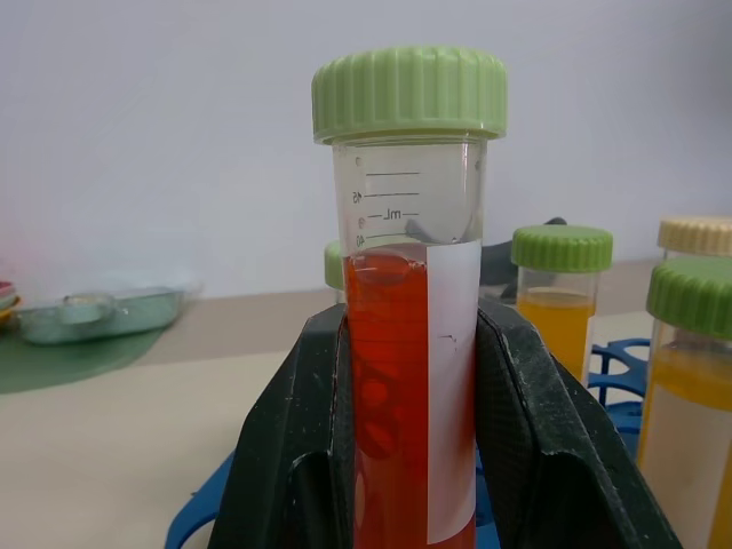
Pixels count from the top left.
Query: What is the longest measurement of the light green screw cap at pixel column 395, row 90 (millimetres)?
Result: Approx. 33 mm.
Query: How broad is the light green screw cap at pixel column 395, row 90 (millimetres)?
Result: Approx. 12 mm.
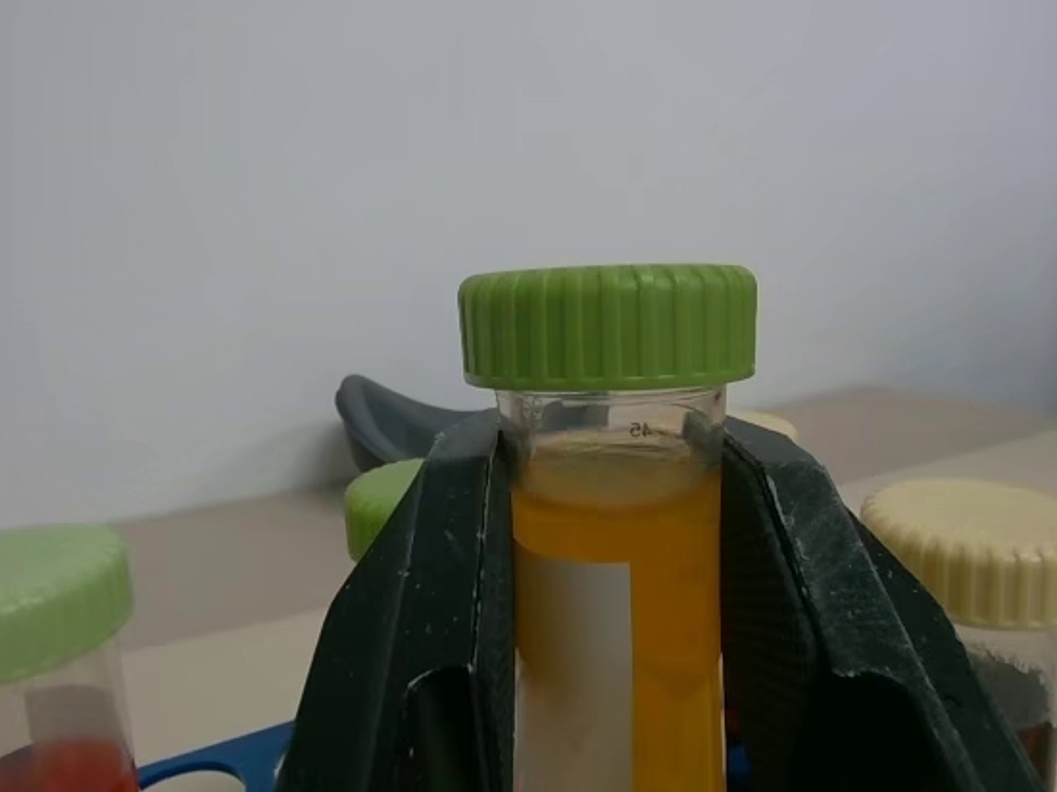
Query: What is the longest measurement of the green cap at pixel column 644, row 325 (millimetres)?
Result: Approx. 31 mm.
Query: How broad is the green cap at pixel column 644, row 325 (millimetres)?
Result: Approx. 12 mm.
